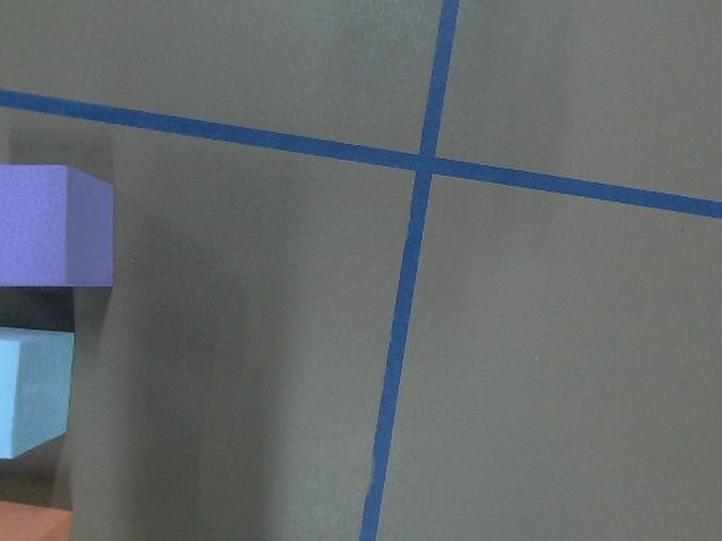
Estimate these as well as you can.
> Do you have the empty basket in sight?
no
> Estimate how far from the lens the point at x=94, y=86 is. In cm, please.
about 37.6 cm
> distance the point at x=672, y=86 and the blue block @ x=4, y=392
In cm, please.
about 42.1 cm
> How far away does the point at x=37, y=149 sit from the point where this was shot? In cm, please.
about 37.4 cm
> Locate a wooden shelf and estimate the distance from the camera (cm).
I can't see the wooden shelf here.
